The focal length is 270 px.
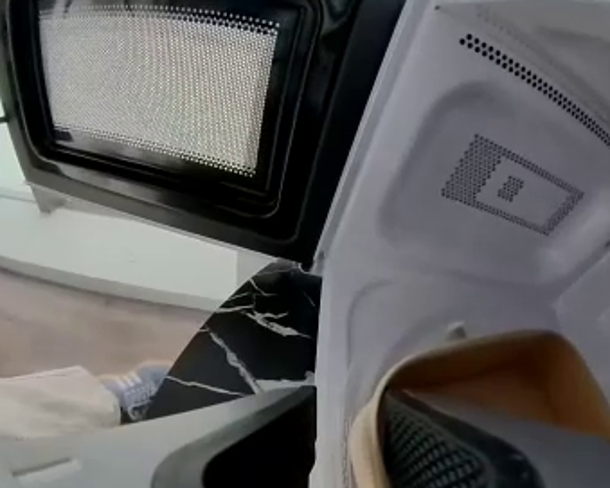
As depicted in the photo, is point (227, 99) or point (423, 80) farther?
point (227, 99)

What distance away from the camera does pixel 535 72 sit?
107 mm

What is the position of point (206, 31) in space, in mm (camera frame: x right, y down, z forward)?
(-66, -133, 148)

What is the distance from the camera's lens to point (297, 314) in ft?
0.741

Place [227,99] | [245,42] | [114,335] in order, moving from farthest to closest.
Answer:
1. [114,335]
2. [227,99]
3. [245,42]

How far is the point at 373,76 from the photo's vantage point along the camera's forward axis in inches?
5.44

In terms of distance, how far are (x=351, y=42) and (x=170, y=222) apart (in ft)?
0.669

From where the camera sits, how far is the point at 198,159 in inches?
8.29

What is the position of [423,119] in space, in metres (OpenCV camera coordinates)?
(0.069, -0.076, 0.145)

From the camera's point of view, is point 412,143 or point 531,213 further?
point 531,213

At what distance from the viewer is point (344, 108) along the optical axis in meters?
0.155

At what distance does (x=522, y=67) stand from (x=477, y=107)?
0.036 metres

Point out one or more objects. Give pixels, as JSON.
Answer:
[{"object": "black mesh door", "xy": [173, 72]}, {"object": "tan food container", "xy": [522, 371]}]

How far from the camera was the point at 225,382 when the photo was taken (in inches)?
6.99

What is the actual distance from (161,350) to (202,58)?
2.910ft

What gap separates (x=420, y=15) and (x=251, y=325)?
0.759 feet

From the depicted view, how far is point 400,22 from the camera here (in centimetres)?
11.5

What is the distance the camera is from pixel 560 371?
0.338 feet
